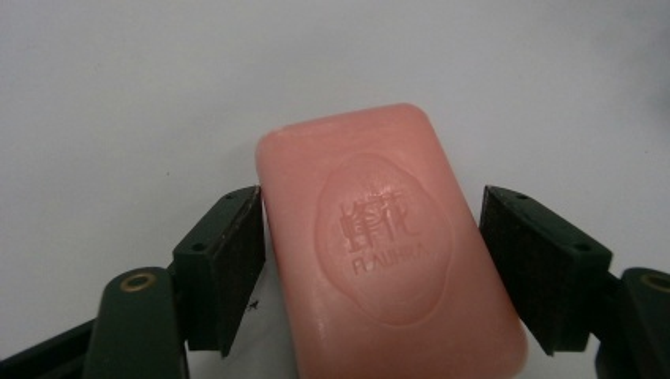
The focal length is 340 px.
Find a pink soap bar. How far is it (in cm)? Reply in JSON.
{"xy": [398, 305], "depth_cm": 7.8}
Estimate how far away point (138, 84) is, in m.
0.134
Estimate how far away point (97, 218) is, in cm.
11.2
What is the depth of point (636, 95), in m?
0.139
